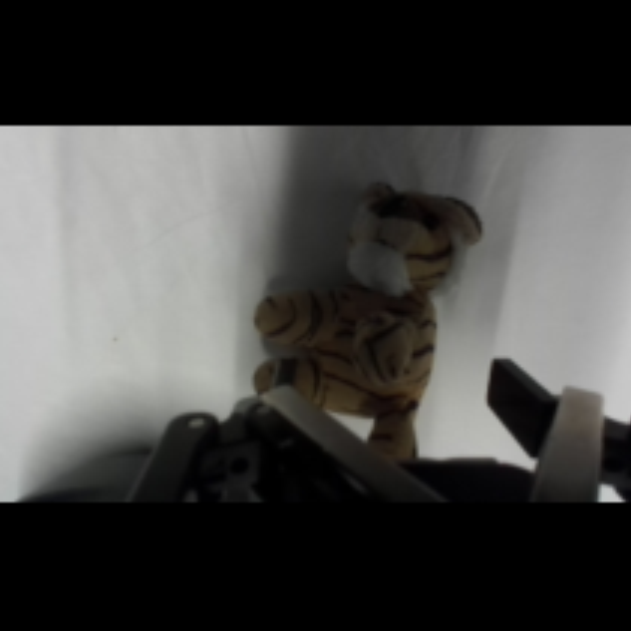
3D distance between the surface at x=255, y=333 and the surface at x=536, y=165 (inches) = 7
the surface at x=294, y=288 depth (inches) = 9
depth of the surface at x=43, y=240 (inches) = 8
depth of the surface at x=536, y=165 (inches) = 8
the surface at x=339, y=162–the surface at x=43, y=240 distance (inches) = 7
